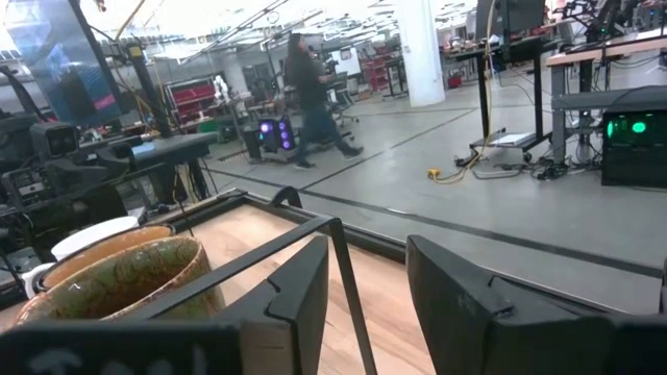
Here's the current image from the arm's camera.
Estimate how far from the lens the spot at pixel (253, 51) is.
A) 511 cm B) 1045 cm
A
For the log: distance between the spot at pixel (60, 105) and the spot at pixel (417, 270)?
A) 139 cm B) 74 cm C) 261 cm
A
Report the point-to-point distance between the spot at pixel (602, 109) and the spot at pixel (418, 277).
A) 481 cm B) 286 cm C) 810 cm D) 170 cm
B
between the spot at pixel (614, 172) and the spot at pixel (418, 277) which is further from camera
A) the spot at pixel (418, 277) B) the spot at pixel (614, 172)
B
